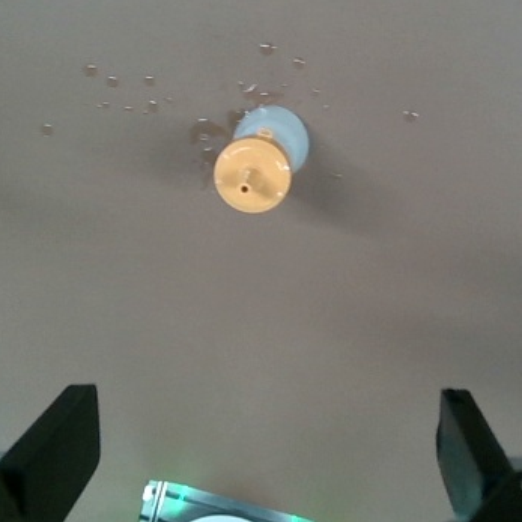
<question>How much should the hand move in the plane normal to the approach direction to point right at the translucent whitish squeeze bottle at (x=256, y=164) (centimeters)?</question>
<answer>left by 2.5 centimeters, then up by 4.9 centimeters</answer>
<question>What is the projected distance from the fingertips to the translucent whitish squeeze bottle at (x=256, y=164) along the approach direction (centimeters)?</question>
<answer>around 24.0 centimeters</answer>
